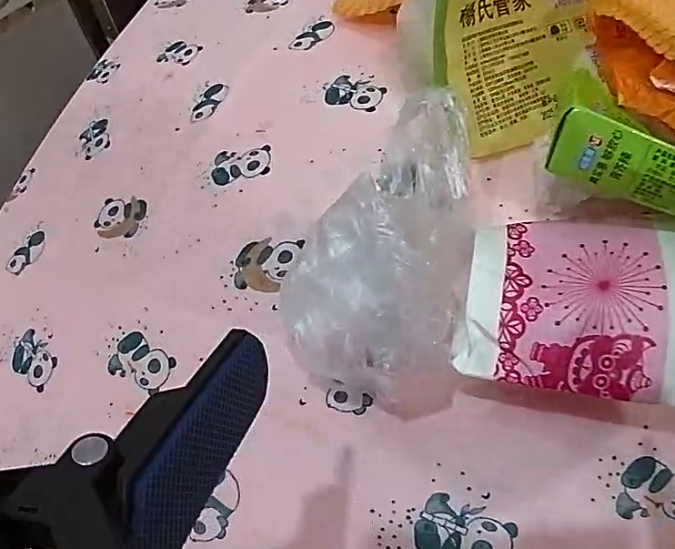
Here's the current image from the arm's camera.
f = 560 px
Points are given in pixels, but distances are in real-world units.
Compute the norm of the vector from the point at x=140, y=224 to the point at x=600, y=258.
Taking depth into account, the point at x=140, y=224 and the point at x=600, y=258 are 22.9 centimetres apart.
Distance of the point at x=658, y=518 from the lens?
Along the camera's viewing axis, the point at x=658, y=518 is 15.9 centimetres out.
Check if the point at x=522, y=167 is closer to camera than the point at x=140, y=224.
Yes.
Compute the depth of the point at x=444, y=98 in camera coordinates.
From the lens, the point at x=444, y=98 is about 21.7 centimetres away.
What is the depth value of the point at x=539, y=416?
In camera coordinates, the point at x=539, y=416 has a depth of 19.1 centimetres.
